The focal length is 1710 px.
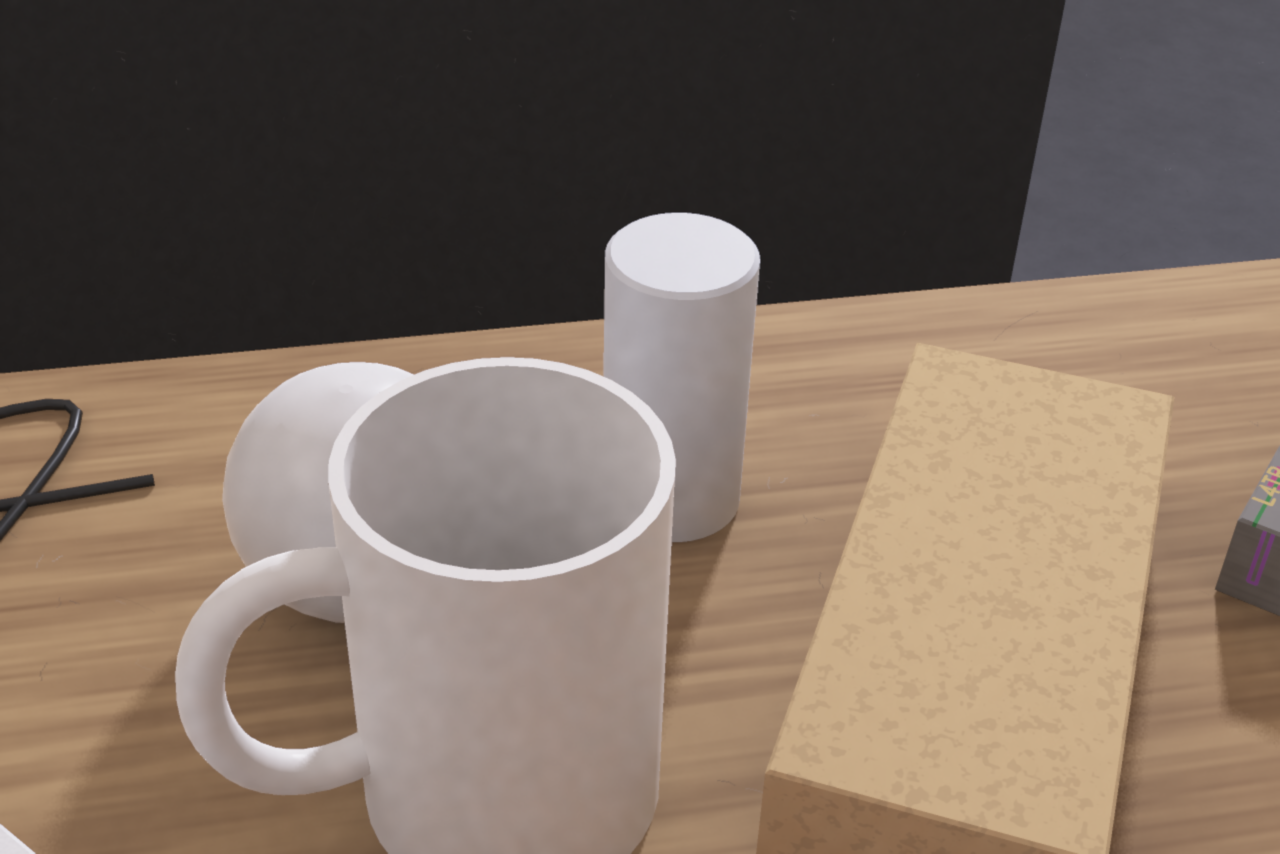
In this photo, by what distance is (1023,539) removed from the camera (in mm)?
426

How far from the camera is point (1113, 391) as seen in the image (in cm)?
47.4

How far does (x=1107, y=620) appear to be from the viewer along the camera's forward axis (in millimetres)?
404

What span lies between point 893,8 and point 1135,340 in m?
0.39

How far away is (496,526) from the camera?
1.308ft

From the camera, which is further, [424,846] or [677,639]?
[677,639]

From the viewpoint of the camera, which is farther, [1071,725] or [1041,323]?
[1041,323]

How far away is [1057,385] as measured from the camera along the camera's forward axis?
0.48 m

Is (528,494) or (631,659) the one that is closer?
(631,659)

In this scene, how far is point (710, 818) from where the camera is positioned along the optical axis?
0.40 meters

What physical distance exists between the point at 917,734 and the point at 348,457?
13.8cm

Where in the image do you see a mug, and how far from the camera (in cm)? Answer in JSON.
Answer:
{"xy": [477, 655], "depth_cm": 33.1}

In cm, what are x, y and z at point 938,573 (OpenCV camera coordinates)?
(7.3, 3.6, 41.5)

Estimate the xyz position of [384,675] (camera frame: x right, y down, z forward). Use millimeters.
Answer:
(-52, 51, 347)

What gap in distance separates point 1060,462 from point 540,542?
0.14m

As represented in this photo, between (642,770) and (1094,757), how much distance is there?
3.89 inches

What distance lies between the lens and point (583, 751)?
35.5 cm

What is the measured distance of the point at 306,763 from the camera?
374 mm
